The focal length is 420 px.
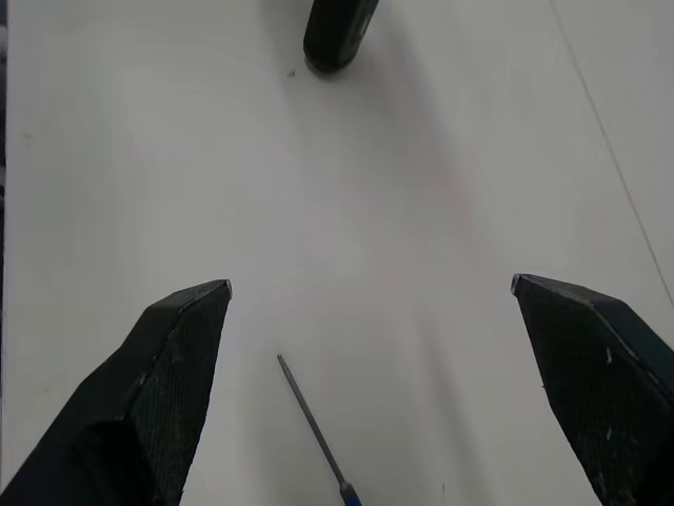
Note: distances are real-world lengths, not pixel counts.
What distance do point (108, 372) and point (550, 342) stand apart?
0.083m

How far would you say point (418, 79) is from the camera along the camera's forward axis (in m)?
0.296

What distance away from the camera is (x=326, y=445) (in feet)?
0.690

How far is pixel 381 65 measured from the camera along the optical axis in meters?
0.293

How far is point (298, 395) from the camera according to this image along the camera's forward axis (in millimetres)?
214

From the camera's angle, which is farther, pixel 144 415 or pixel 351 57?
pixel 351 57

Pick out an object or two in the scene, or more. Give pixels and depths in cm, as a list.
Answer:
- rod [315,430]: 21.1 cm

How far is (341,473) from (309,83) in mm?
235

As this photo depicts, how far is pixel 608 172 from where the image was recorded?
31.3cm

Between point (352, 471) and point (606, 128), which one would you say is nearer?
point (352, 471)

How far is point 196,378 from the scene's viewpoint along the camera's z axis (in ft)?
0.260

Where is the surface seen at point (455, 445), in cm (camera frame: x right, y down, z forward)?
(6.4, 10.2, 21.7)

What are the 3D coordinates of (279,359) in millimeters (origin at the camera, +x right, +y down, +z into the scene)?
(-28, 57, 217)

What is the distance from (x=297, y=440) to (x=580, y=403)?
0.163 m

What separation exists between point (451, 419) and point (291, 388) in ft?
0.285

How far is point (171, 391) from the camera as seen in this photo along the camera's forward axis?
0.068 m

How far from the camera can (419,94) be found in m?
0.293
